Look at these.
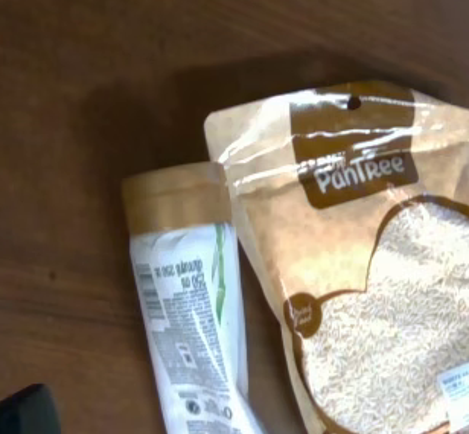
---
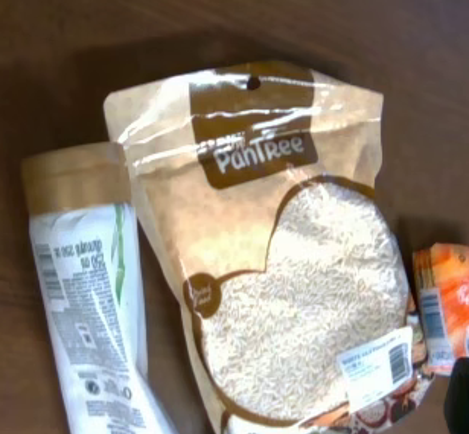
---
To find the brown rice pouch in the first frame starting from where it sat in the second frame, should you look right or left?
right

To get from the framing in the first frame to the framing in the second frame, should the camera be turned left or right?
right

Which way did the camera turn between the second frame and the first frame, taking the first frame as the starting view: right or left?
right

